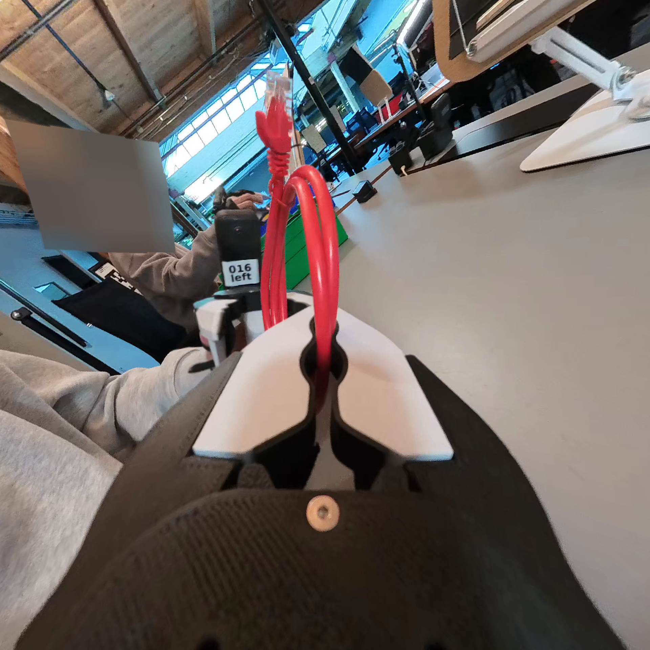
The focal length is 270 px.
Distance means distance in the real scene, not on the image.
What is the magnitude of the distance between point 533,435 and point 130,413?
41.7 cm

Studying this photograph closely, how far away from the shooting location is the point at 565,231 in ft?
0.720

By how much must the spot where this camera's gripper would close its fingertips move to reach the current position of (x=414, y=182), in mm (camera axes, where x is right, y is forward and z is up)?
(190, 434, 295)

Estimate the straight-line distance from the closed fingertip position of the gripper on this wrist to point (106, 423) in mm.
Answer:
366

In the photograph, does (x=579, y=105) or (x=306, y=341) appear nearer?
(x=306, y=341)

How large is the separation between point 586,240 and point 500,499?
23.5cm

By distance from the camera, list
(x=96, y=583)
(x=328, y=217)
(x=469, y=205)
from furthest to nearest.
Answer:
(x=469, y=205) > (x=328, y=217) > (x=96, y=583)

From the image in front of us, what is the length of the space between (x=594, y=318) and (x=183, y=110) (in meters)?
6.803

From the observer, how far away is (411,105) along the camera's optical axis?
6.576 feet

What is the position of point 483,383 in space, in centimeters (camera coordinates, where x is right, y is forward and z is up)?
(10.1, 17.2, -3.7)

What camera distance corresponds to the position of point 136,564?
44 mm

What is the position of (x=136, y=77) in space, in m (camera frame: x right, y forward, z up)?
(-2.864, 4.138, 3.752)

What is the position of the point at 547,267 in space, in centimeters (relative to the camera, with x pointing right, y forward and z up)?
(16.8, 20.6, 4.3)

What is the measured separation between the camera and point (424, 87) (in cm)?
218.1

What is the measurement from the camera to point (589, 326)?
157mm

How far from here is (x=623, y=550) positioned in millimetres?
97

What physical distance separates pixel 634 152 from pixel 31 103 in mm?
5210

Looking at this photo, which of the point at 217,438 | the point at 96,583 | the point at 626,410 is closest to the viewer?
the point at 96,583

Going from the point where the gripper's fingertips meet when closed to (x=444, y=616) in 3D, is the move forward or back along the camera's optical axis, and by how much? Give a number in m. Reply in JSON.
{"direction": "back", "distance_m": 0.106}

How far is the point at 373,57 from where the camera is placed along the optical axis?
493.3cm

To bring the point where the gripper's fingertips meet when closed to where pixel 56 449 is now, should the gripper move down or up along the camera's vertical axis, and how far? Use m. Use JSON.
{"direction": "down", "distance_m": 0.130}

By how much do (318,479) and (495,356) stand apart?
0.150 metres

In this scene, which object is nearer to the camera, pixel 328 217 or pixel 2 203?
pixel 328 217

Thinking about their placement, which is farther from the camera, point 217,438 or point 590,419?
point 590,419

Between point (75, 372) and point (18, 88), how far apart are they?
168.82 inches

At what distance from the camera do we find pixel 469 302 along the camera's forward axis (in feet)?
0.756

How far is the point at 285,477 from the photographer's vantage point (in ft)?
0.684
